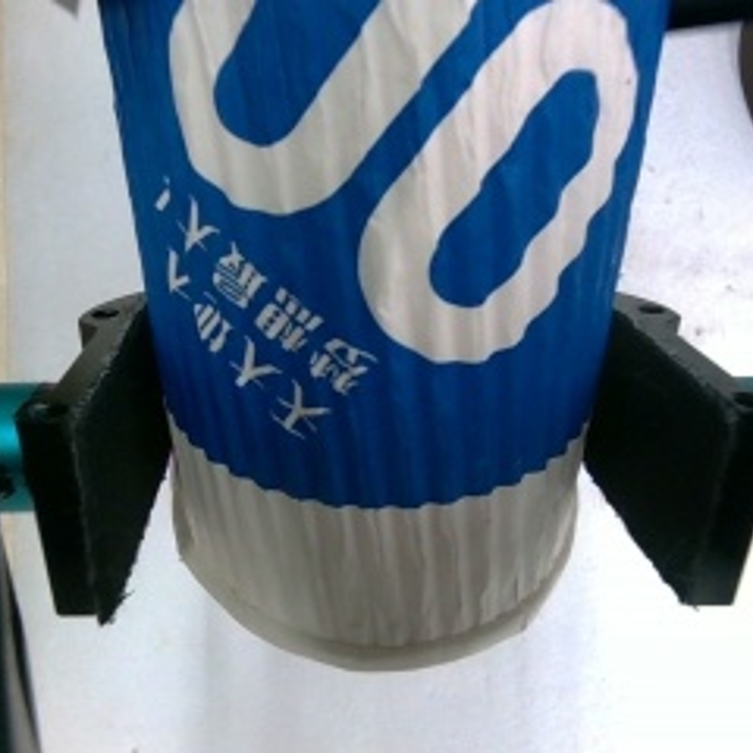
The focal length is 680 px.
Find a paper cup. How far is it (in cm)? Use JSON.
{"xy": [384, 149], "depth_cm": 6.4}
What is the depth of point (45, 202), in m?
0.191
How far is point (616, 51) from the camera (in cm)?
6.5
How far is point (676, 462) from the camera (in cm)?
8.1
